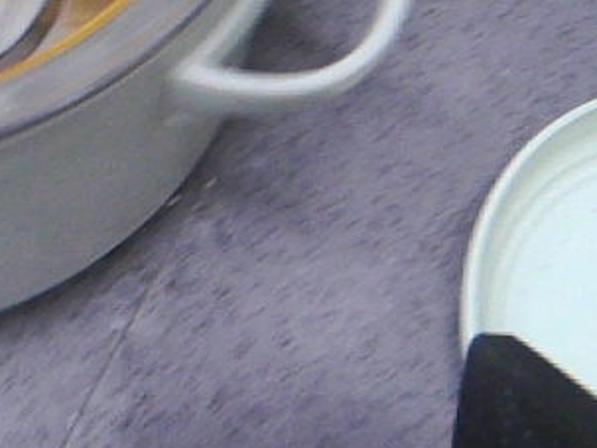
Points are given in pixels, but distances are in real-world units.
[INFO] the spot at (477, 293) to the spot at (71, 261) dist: 12.9 centimetres.
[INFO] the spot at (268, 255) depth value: 33.3 centimetres.
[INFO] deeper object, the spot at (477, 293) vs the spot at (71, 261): The spot at (477, 293).
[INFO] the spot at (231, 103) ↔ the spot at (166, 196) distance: 7.9 centimetres.
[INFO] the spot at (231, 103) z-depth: 21.1 centimetres.
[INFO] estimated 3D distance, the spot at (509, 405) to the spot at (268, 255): 22.7 centimetres.
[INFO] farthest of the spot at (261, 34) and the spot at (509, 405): The spot at (261, 34).
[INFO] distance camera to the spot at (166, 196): 28.5 centimetres.
